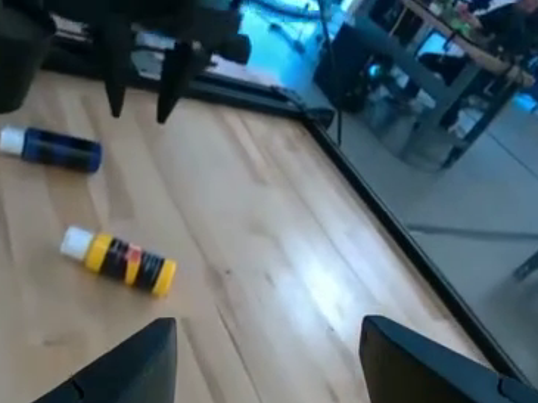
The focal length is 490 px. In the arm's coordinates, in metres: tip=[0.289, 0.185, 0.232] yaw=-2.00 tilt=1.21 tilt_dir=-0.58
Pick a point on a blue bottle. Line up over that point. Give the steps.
Blue bottle: at (42, 146)
Going straight down, the gripper lands: below the picture
Offset right in the picture ≈ -0.137 m
Offset up in the picture ≈ 0.364 m
Picture right, in the arm's axes = (cos(yaw), sin(yaw)) = (cos(-2.00), sin(-2.00)) = (-0.416, -0.909)
Picture up, in the arm's axes = (-sin(yaw), cos(yaw)) = (0.909, -0.416)
Move = offset right × picture right + offset up × picture up = -0.137 × (-0.416, -0.909) + 0.364 × (0.909, -0.416) = (0.388, -0.027) m
New position = tip + move = (0.289, 0.185) + (0.388, -0.027) = (0.677, 0.158) m
Length of the move = √(0.388² + (-0.027)²) = 0.389 m
Already lined up (within 0.02 m)? 0.389 ≥ 0.02, so no
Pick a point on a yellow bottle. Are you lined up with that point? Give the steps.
Yellow bottle: at (114, 257)
Going straight down, the gripper lands: below the picture
Offset right in the picture ≈ -0.040 m
Offset up in the picture ≈ 0.241 m
Picture right, in the arm's axes = (cos(yaw), sin(yaw)) = (cos(-2.00), sin(-2.00)) = (-0.416, -0.909)
Picture up, in the arm's axes = (-sin(yaw), cos(yaw)) = (0.909, -0.416)
Move = offset right × picture right + offset up × picture up = -0.040 × (-0.416, -0.909) + 0.241 × (0.909, -0.416) = (0.236, -0.064) m
New position = tip + move = (0.289, 0.185) + (0.236, -0.064) = (0.525, 0.121) m
Length of the move = √(0.236² + (-0.064)²) = 0.245 m
Lined up (within 0.02 m)? 0.245 ≥ 0.02, so no
